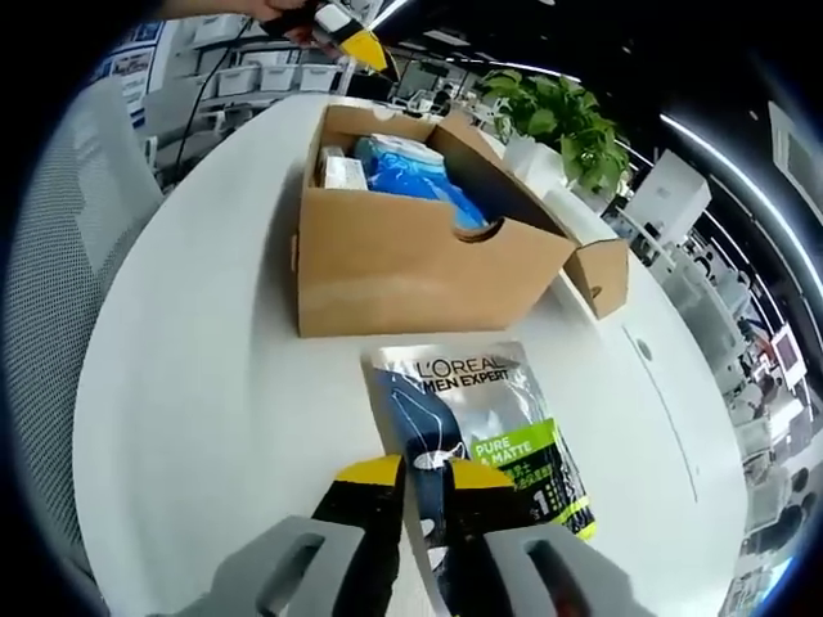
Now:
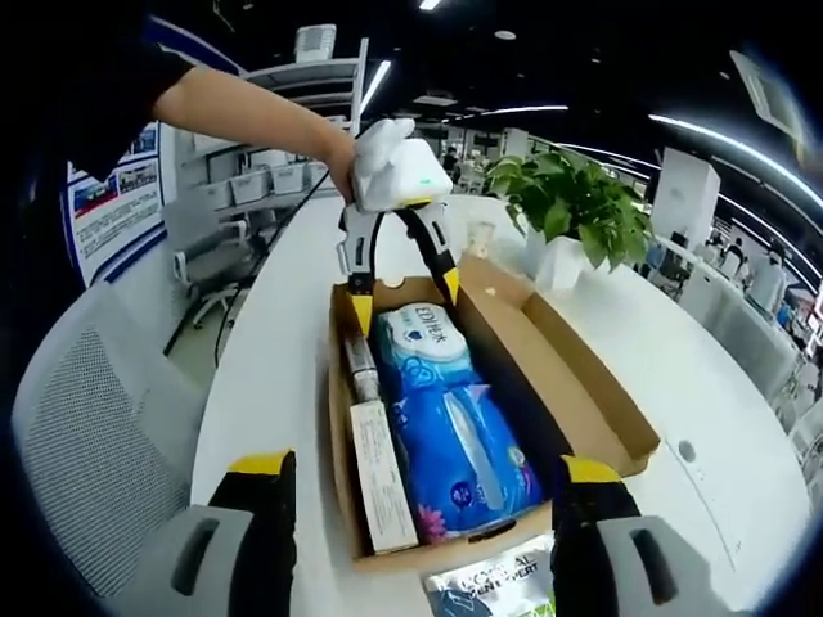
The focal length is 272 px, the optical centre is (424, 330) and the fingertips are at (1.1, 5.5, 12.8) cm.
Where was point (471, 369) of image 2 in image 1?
[445, 176]
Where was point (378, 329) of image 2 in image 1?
[359, 143]
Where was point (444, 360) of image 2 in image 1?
[423, 160]
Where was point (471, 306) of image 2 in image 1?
[451, 137]
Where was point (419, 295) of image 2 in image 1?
[404, 132]
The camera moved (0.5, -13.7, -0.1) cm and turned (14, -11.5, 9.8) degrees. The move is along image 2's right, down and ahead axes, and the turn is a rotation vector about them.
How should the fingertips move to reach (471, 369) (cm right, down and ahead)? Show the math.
Match in image 1: (445, 176)
Lens distortion: too large to triangulate
Depth by eye ≈ 26.7 cm
Right of the camera ≈ 4.7 cm
Down from the camera ≈ 4.0 cm
Offset = (right, down, depth) − fingertips = (4.7, 4.0, 26.7) − (1.1, 5.5, 12.8) = (3.6, -1.5, 13.9) cm
If I closed now, would that point be between the fingertips? no
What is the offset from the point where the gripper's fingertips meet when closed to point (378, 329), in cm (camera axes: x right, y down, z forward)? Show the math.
Match in image 1: (359, 143)
Lens distortion: too large to triangulate
Depth by eye ≈ 32.1 cm
Right of the camera = (x − centre x) × depth ÷ focal length = (378 − 424) × 32.1 ÷ 272 = -5.4 cm
Down from the camera = (y − centre y) × depth ÷ focal length = (329 − 330) × 32.1 ÷ 272 = -0.1 cm
Offset = (right, down, depth) − fingertips = (-5.4, -0.1, 32.1) − (1.1, 5.5, 12.8) = (-6.5, -5.6, 19.3) cm
If I closed now, would that point be between the fingertips? no
